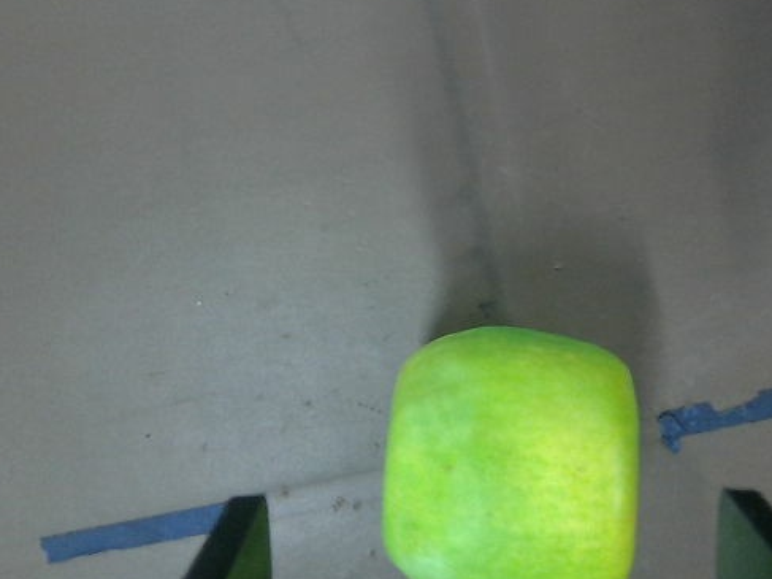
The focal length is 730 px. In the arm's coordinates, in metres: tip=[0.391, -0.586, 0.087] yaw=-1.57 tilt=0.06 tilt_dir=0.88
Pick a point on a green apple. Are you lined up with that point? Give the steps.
Green apple: pixel (511, 497)
Where the gripper would land: (488, 480)
Gap right in the image: about 0.005 m
Gap up in the image: about -0.004 m
Image right, in the arm's axes = (cos(yaw), sin(yaw)) = (cos(-1.57), sin(-1.57)) = (0.001, -1.000)
Image up, in the arm's axes = (-sin(yaw), cos(yaw)) = (1.000, 0.001)
Move = gap right * image right + gap up * image up = 0.005 * (0.001, -1.000) + (-0.004) * (1.000, 0.001) = (-0.004, -0.005) m
New position = tip + move = (0.391, -0.586) + (-0.004, -0.005) = (0.387, -0.591) m
Length of the move = sqrt((-0.004)^2 + (-0.005)^2) = 0.006 m
Lined up (within 0.02 m)? 0.006 < 0.02, so yes
